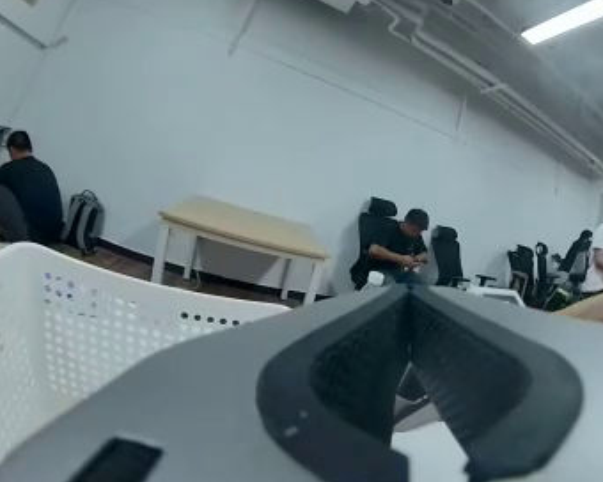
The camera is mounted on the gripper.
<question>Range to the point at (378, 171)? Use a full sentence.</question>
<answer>The z-distance from the camera to the point at (378, 171) is 2.63 m.</answer>
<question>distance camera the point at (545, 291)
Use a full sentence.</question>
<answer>Measured from the camera, the point at (545, 291) is 2.47 m away.</answer>
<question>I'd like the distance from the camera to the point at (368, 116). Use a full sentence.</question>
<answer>The scene depth at the point at (368, 116) is 2.47 m.</answer>
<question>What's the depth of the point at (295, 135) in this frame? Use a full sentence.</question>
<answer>The distance from the camera to the point at (295, 135) is 2.44 m.</answer>
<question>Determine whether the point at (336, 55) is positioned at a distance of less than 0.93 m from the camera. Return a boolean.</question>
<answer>false</answer>
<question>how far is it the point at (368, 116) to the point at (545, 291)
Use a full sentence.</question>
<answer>Measured in 3D, the distance from the point at (368, 116) to the point at (545, 291) is 3.05 m.</answer>
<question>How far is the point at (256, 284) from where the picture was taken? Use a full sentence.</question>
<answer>The camera is separated from the point at (256, 284) by 2.75 m.</answer>
